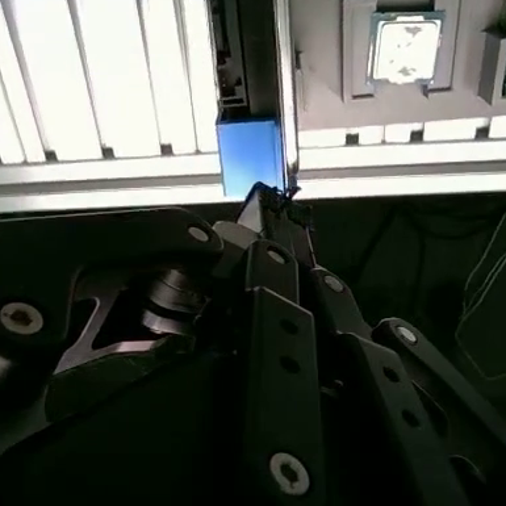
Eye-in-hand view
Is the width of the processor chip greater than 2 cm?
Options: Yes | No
Yes
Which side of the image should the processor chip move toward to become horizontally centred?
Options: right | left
left
